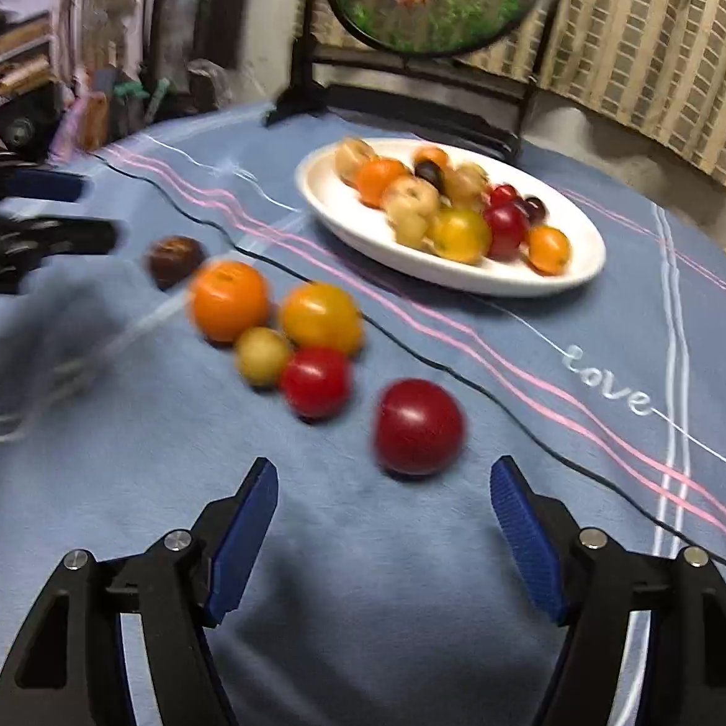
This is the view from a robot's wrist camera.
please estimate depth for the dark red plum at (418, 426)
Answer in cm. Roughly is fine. 14
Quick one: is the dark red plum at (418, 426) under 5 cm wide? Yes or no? yes
